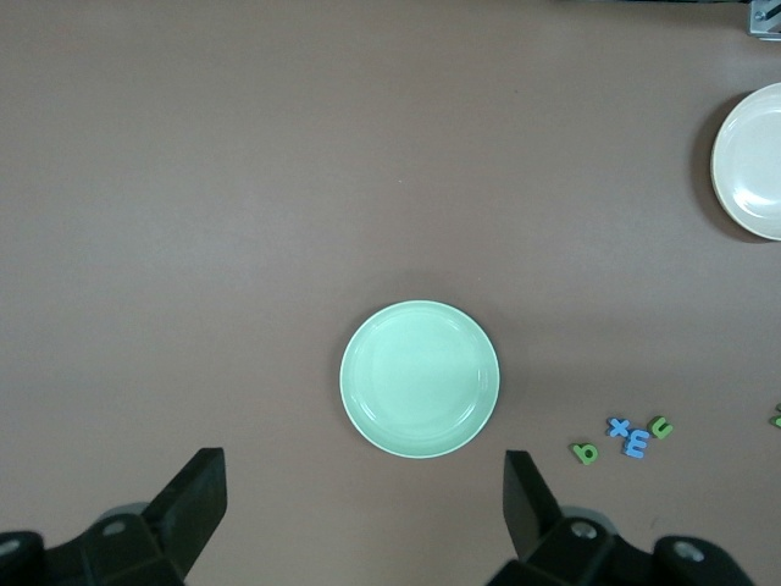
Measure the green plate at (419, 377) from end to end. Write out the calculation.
True size ≈ 19.9 cm
Edge pixels: (419, 300), (419, 457)
Size in the image = 457 - 300 = 157 px
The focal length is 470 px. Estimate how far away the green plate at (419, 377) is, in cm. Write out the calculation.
Depth = focal length · true size / size in the image = 470 · 19.9 / 157 = 59.6 cm
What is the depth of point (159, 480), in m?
0.612
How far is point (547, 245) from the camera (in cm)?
61.4
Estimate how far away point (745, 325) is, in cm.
62.8
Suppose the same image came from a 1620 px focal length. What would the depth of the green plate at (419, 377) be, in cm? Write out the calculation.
Depth = focal length · true size / size in the image = 1620 · 19.9 / 157 = 205.3 cm
